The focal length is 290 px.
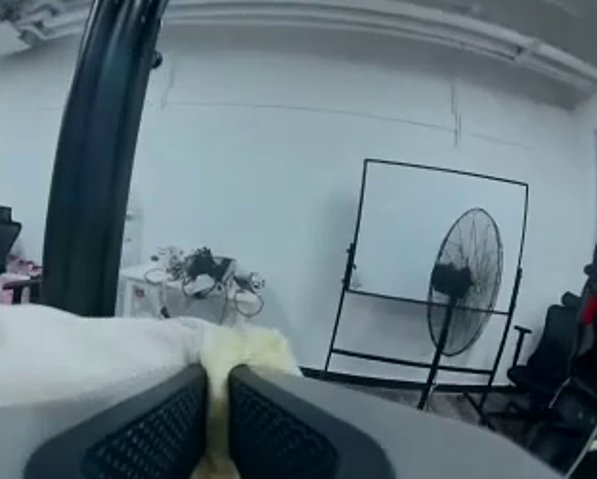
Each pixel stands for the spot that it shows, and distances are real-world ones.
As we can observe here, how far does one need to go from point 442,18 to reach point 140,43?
7.477 feet

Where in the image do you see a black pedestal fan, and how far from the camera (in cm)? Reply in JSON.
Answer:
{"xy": [462, 288], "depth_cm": 154.9}

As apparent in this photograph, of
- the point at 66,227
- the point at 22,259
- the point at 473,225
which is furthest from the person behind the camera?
the point at 22,259

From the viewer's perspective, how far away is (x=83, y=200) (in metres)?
0.136

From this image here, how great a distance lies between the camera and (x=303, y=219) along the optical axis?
7.219 ft

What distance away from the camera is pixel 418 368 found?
90.76 inches

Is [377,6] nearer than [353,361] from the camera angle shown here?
Yes

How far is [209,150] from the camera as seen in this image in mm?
2157

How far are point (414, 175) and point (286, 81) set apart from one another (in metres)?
1.220

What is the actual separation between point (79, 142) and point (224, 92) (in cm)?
235.9

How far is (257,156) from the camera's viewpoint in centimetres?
217.1

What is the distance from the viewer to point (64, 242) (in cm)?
13.3

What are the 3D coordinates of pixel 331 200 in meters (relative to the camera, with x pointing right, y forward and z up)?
(0.256, 2.198, 0.293)

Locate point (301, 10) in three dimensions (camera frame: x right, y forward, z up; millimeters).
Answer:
(98, 1692, 1563)

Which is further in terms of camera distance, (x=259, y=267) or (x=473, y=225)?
(x=259, y=267)

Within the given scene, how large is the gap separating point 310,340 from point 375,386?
2.222 ft

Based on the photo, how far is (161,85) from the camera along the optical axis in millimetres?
2116

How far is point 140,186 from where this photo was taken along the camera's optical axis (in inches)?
84.33
